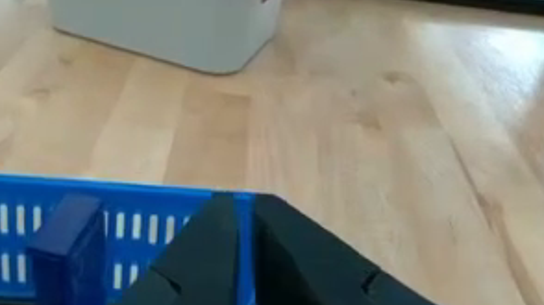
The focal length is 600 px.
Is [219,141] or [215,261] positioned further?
[219,141]

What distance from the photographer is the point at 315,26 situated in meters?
0.59

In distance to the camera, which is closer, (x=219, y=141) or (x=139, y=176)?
(x=139, y=176)

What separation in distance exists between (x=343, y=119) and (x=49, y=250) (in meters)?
0.28

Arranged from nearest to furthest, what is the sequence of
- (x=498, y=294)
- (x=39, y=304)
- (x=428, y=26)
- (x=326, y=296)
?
(x=326, y=296) < (x=39, y=304) < (x=498, y=294) < (x=428, y=26)

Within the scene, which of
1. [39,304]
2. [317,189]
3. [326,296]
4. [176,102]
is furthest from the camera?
[176,102]

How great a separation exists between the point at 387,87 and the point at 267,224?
42.7 centimetres

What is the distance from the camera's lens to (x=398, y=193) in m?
0.38

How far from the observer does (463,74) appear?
0.55 meters

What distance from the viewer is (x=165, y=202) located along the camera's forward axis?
25.1 cm

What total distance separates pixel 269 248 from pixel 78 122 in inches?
12.72

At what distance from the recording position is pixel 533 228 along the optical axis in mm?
376

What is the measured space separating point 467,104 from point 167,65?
241 millimetres

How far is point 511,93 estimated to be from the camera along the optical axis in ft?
1.74

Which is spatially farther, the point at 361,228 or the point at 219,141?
the point at 219,141

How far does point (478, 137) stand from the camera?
455mm

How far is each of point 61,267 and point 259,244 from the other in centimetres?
13.3

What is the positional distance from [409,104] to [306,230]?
16.14 inches

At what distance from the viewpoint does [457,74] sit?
21.56 inches

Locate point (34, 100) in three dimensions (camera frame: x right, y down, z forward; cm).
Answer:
(-16.6, -3.6, 39.9)

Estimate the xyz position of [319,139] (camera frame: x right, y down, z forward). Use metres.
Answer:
(0.030, -0.009, 0.417)

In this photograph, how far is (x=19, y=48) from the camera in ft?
1.50

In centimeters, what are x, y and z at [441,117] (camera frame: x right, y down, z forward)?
(12.5, -2.8, 47.4)
